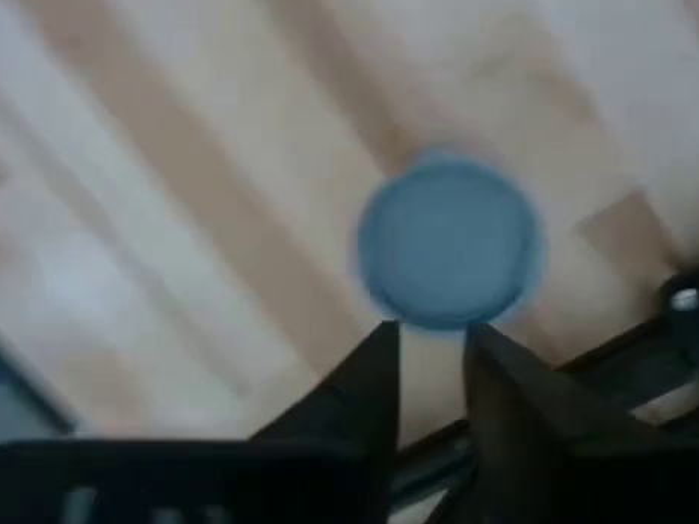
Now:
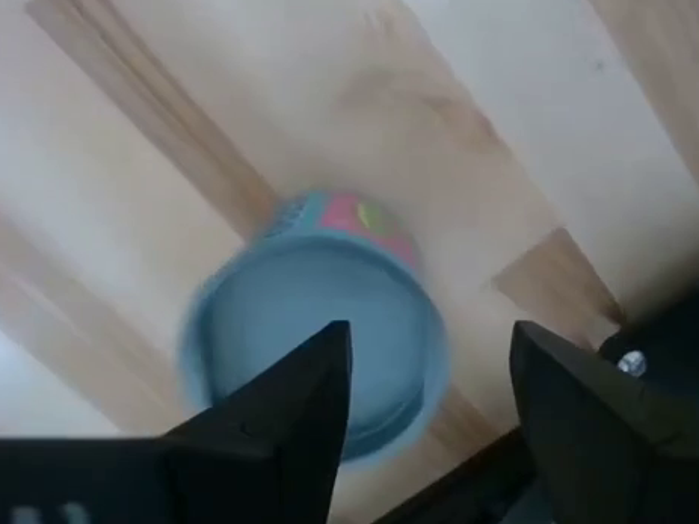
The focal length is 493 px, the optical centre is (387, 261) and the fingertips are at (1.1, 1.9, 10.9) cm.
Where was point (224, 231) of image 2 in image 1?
[372, 172]
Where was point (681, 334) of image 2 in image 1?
out of view
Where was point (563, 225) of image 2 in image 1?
[641, 185]
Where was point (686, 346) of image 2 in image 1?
out of view
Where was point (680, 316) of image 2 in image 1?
out of view
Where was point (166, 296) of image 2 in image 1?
[332, 221]
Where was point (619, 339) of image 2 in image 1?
[677, 280]
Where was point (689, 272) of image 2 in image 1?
out of view
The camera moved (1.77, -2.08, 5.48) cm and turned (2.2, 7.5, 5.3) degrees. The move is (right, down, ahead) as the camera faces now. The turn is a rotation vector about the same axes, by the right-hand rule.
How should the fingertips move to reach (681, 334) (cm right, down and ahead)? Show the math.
Match in image 1: out of view, so can't triangulate
Estimated depth ≈ 16.3 cm
Right of the camera = (x - centre x) · depth / focal length = (681 - 387) · 16.3 / 493 = 9.7 cm
Down from the camera = (y - centre y) · depth / focal length = (334 - 261) · 16.3 / 493 = 2.4 cm
From the fingertips = (right, down, depth) - fingertips = (9.7, 2.4, 16.3) - (1.1, 1.9, 10.9) = (8.6, 0.5, 5.4) cm
If I closed now, would that point be between the fingertips? no
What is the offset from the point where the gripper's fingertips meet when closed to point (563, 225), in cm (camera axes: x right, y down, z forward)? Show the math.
Match in image 1: (641, 185)
Lens distortion: small
With the camera's turn undone = (641, 185) rotated by (-2.2, -7.5, -5.3) degrees = (556, 189)
Disparity in y = 189 - 225 = -36 px
Pixels from centre = 189 - 261 = -72 px
Depth = (focal length · move down - pixels from centre · move ahead) / disparity = (493 · (-2.08) - (-72) · 5.48) / (-36) = (-1025.44 - (-394.56)) / (-36) = -630.88 / (-36) = 17.5 cm
Right of the camera = (x - centre x) · depth / focal length = (563 - 387) · 17.5 / 493 = 6.2 cm
Down from the camera = (y - centre y) · depth / focal length = (225 - 261) · 17.5 / 493 = -1.3 cm
From the fingertips = (right, down, depth) - fingertips = (6.2, -1.3, 17.5) - (1.1, 1.9, 10.9) = (5.1, -3.2, 6.6) cm
If I closed now, would that point be between the fingertips? no
